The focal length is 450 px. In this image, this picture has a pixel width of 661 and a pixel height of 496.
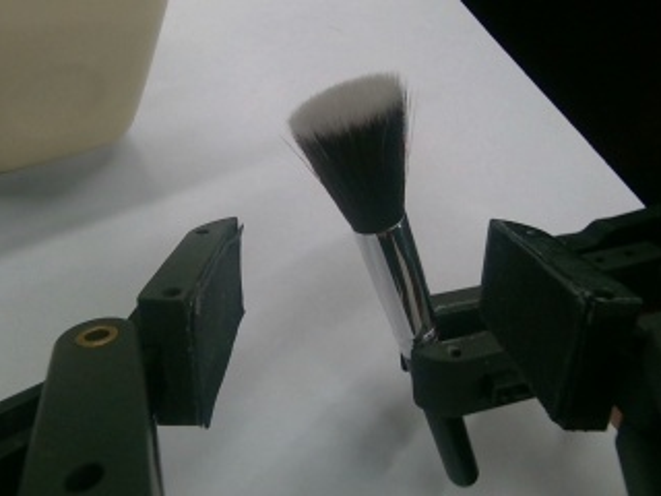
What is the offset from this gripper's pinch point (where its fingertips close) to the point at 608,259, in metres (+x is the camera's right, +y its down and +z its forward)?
(0.085, 0.002, 0.039)

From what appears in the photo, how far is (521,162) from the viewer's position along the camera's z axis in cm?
37.6

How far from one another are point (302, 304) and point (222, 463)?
0.073 meters

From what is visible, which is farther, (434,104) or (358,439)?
(434,104)

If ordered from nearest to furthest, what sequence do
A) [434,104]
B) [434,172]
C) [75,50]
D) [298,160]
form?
[75,50] → [298,160] → [434,172] → [434,104]

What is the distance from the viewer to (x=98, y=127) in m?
0.166

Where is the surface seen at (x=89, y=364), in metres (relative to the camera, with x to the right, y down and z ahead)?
(-0.035, 0.017, 0.063)

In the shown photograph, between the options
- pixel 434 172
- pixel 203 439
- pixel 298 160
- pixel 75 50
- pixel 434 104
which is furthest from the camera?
pixel 434 104

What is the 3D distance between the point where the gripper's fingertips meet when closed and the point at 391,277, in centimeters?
1.0

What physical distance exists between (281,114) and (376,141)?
0.172 m

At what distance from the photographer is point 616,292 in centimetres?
6.9

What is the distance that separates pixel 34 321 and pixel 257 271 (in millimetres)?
85

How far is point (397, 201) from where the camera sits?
0.345 ft

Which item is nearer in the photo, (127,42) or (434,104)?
(127,42)

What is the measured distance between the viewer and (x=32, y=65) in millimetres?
124

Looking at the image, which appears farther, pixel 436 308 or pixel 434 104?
pixel 434 104

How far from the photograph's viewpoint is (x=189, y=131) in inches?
8.46

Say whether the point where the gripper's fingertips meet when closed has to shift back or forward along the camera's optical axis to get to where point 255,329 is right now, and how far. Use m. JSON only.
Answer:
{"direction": "forward", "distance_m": 0.072}

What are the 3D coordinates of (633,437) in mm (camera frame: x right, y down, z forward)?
(46, 29, 68)

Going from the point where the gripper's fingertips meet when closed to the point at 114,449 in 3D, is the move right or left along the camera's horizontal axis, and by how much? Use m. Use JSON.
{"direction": "left", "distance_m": 0.031}

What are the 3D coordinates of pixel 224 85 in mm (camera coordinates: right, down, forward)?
(-58, -88, 242)

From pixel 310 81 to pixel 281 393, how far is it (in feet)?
0.641

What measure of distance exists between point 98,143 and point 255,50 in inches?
5.15

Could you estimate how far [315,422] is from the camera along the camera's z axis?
17.9 cm

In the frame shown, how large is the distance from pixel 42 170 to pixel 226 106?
98mm

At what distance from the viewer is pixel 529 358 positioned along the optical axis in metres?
0.083

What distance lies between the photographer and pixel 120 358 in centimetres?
6.5
